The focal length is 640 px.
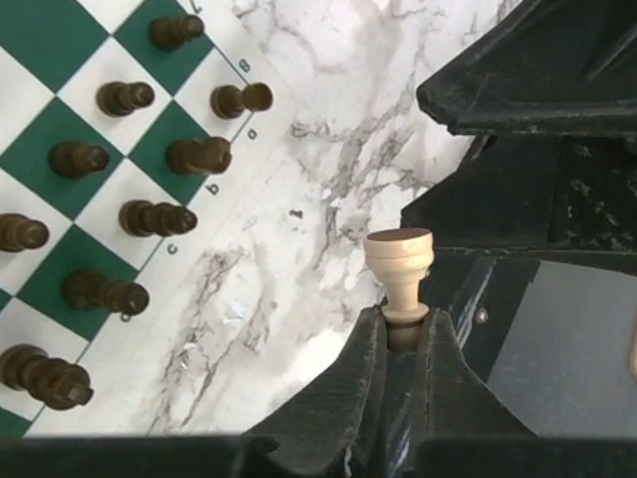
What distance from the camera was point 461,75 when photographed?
13.6cm

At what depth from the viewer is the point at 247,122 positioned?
34.9 cm

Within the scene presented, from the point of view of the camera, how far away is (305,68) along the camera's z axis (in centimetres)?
37.5

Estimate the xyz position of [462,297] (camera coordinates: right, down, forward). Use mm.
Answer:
(112, 46, 483)

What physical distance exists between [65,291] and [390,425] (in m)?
0.235

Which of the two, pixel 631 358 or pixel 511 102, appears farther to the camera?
pixel 631 358

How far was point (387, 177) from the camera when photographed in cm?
42.8

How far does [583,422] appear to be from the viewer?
2.125 feet

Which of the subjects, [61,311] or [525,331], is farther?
[525,331]

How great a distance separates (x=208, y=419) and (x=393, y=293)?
9.01 inches

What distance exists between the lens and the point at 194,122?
1.077 ft

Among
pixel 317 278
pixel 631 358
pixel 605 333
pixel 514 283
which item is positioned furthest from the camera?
pixel 631 358

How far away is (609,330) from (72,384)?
0.615m

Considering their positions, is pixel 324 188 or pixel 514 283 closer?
pixel 324 188

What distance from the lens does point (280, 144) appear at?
36.4cm

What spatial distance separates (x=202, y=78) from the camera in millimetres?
330

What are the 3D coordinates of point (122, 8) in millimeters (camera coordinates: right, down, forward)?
(-84, -102, 301)

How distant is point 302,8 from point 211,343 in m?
0.193

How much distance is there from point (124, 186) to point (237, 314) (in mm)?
89

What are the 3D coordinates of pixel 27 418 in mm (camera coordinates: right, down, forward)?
(-115, 73, 282)

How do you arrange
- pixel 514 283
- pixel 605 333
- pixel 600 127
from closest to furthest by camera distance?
pixel 600 127
pixel 514 283
pixel 605 333

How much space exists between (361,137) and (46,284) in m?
0.202

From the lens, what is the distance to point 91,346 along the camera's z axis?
29.9 centimetres
